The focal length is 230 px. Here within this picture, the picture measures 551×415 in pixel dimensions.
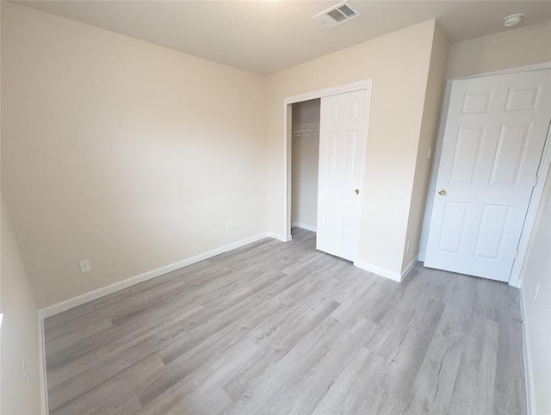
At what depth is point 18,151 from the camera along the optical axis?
5.97 ft

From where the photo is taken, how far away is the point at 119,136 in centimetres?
227

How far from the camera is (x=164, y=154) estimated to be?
2602 mm

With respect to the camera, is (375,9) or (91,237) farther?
(91,237)

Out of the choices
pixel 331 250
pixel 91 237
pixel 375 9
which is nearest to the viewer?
pixel 375 9

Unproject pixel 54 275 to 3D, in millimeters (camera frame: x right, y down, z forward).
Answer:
(-2002, 620, 2096)

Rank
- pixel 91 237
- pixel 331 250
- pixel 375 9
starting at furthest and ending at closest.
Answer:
pixel 331 250 → pixel 91 237 → pixel 375 9

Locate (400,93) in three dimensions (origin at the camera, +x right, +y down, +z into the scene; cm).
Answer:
(122, -111, 225)

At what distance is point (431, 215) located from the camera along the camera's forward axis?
2.81 meters

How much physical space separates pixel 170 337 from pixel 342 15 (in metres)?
3.01

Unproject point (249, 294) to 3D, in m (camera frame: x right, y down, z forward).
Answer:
(-0.27, 0.90, 2.41)

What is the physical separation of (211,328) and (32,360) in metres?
1.09

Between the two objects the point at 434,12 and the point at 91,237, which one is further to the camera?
the point at 91,237

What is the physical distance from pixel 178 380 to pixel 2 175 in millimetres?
2039

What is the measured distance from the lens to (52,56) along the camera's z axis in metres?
1.88

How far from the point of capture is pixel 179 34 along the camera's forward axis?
2.22 meters

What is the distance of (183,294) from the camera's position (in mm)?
2428

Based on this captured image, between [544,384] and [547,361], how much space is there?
118 mm

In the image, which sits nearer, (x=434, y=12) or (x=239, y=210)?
(x=434, y=12)

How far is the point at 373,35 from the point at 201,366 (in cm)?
323

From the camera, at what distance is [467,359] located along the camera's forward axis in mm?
1628

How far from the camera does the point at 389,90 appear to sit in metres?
2.31

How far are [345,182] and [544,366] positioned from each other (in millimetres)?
2113
